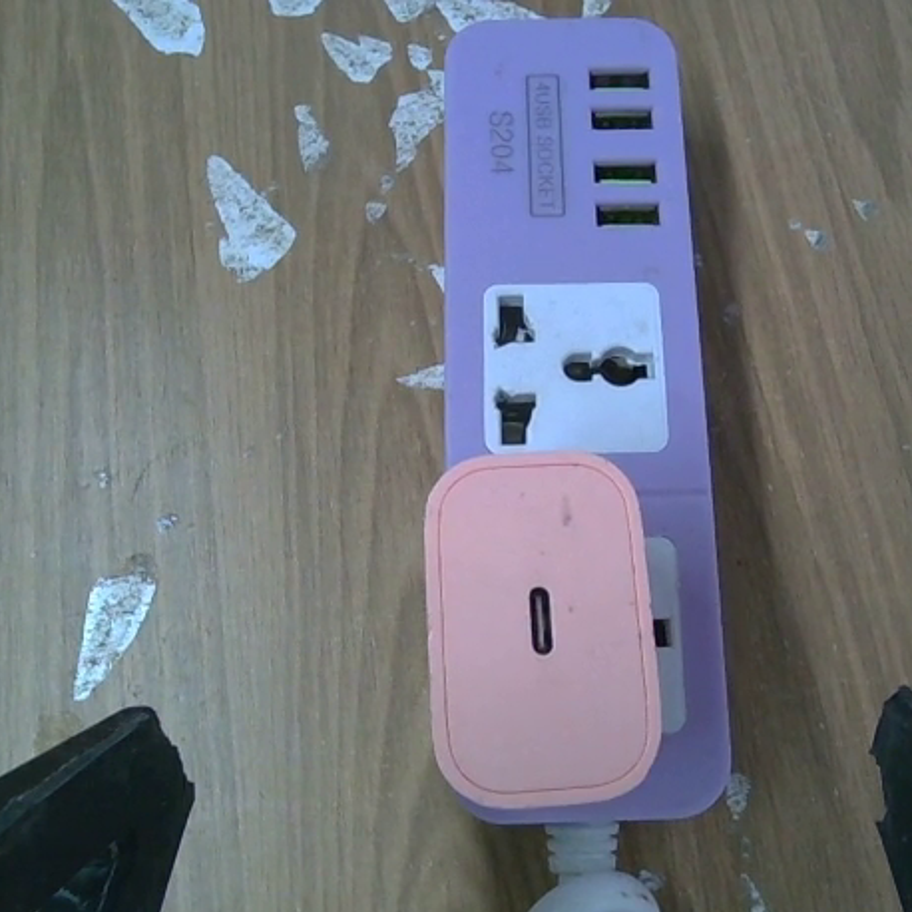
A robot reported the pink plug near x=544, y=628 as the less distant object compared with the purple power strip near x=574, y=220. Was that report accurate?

yes

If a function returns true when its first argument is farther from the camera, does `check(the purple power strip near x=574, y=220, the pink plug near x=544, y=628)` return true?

yes

